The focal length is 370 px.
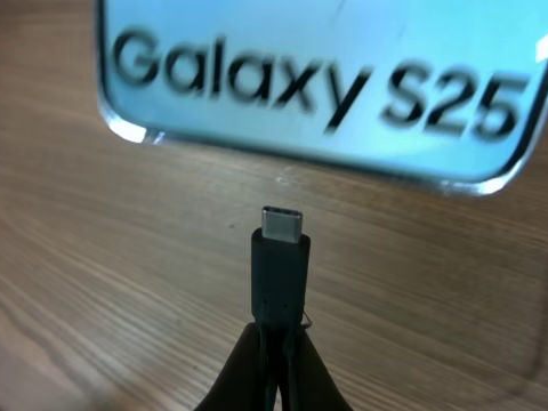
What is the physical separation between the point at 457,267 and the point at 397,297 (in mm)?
47

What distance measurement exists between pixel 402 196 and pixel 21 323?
42.7 centimetres

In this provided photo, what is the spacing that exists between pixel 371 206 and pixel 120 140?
0.27 meters

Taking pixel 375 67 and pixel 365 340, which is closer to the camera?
pixel 375 67

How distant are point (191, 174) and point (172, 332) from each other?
0.15m

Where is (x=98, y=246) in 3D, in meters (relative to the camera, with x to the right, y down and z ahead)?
(-0.182, 0.042, 0.384)

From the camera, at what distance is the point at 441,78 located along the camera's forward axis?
51 mm

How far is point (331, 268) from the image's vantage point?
0.29 m

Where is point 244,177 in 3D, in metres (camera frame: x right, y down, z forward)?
(-0.026, -0.025, 0.331)

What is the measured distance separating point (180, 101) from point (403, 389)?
275mm

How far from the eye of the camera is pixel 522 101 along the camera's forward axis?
49 mm

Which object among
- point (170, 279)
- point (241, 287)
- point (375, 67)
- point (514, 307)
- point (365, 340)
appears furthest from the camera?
point (170, 279)

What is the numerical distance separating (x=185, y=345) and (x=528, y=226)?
0.29 meters

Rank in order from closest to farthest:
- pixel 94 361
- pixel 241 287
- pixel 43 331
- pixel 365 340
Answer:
pixel 365 340 < pixel 241 287 < pixel 94 361 < pixel 43 331

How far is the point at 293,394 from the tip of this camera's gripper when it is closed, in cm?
3.3

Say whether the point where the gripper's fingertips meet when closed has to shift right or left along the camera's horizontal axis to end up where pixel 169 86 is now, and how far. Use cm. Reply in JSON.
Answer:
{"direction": "left", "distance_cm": 1.7}

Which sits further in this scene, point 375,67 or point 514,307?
point 514,307

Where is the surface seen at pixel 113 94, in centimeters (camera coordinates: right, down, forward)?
(-2.7, -1.9, 6.1)

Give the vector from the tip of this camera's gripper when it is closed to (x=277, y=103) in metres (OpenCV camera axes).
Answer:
(0.000, -0.050, -0.038)

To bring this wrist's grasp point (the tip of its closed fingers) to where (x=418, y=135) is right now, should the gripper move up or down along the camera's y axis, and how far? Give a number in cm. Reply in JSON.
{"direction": "up", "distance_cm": 4.5}

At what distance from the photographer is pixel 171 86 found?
5.9 cm

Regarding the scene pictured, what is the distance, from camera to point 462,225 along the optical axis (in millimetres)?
262

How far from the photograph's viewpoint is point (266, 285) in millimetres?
86

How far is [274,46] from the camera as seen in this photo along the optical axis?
0.05 meters

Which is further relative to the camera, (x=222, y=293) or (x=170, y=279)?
(x=170, y=279)

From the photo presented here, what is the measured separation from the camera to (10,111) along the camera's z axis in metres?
0.47

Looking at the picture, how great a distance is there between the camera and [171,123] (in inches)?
2.41
